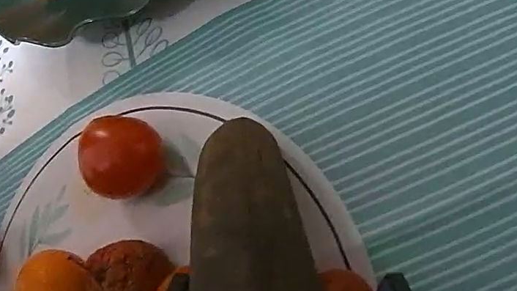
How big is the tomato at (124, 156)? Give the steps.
Real span ≈ 3.1 cm
Edge pixels: (124, 116), (124, 199)
Span in pixels = 199 − 116 = 83 px
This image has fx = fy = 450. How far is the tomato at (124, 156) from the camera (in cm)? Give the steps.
Depth = focal length × real span ÷ span in pixels = 450 × 3.1 ÷ 83 = 16.8 cm
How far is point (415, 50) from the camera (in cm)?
15.1
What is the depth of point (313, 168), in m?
0.153
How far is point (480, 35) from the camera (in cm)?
14.4
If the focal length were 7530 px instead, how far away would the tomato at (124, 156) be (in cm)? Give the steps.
Depth = focal length × real span ÷ span in pixels = 7530 × 3.1 ÷ 83 = 281.2 cm
